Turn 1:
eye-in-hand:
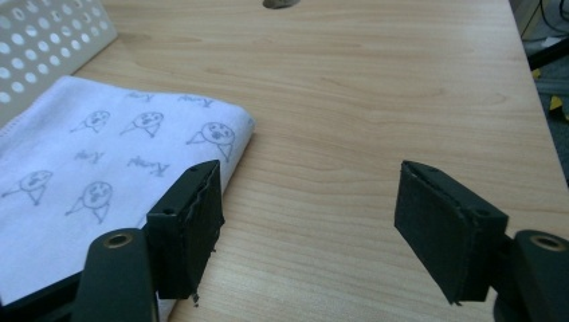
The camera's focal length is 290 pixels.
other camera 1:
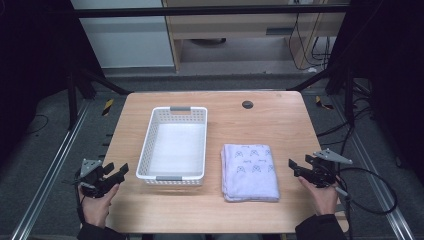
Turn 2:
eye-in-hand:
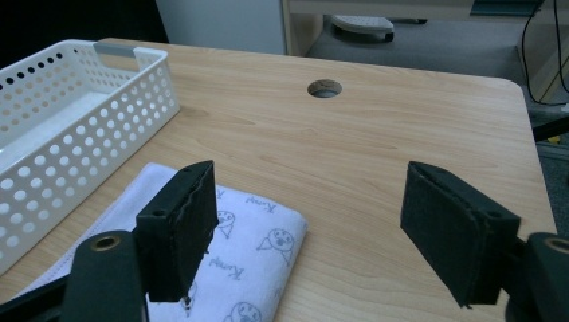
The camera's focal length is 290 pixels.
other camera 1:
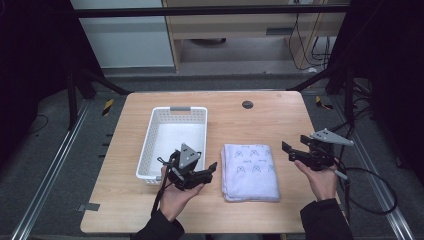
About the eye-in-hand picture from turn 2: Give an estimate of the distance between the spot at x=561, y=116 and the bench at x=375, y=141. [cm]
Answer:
137.6 centimetres
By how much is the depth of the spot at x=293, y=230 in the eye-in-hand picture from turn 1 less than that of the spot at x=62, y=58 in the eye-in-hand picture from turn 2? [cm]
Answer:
26.5 centimetres
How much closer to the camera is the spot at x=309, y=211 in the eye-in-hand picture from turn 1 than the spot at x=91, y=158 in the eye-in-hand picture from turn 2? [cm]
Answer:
13.2 centimetres
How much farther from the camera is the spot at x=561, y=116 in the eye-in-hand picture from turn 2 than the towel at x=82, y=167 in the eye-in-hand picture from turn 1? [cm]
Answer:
102.4 centimetres
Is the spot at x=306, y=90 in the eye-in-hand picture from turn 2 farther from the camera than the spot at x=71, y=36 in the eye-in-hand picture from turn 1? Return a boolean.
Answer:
True
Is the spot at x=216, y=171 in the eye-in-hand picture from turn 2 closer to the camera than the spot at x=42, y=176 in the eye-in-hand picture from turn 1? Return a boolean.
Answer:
False
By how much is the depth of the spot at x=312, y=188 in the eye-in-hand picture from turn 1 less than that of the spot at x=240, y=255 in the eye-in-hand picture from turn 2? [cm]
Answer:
3.0 centimetres
